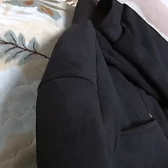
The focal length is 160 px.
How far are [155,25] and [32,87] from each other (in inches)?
26.17

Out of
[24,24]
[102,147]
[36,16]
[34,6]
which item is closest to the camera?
[102,147]

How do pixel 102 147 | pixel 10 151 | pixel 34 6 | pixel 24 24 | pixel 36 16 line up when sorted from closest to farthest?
pixel 102 147, pixel 10 151, pixel 24 24, pixel 36 16, pixel 34 6

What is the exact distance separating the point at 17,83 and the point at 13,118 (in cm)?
4.4

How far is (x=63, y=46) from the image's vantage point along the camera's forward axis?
16.2 cm

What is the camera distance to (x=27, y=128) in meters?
0.143

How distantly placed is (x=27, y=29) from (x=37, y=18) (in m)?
0.046

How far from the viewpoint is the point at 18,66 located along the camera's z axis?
183 mm

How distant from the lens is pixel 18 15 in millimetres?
241

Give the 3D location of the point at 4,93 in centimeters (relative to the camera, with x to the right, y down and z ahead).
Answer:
(-8.1, 0.6, 15.2)

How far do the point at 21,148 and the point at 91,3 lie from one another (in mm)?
317

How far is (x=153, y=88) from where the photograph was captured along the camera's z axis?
12.06 inches

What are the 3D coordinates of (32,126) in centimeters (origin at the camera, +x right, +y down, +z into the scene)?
(-5.1, 3.9, 14.8)

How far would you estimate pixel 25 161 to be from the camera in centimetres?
12.3

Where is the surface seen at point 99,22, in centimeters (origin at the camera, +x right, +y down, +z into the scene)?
(2.5, -10.5, 25.9)

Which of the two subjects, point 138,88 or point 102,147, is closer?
point 102,147

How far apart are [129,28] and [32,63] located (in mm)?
194

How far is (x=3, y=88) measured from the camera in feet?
0.505

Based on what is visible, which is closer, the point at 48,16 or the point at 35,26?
the point at 35,26

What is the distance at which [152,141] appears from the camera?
0.187m

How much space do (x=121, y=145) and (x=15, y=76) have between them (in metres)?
0.142

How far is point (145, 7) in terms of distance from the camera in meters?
0.618

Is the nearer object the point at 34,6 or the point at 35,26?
the point at 35,26
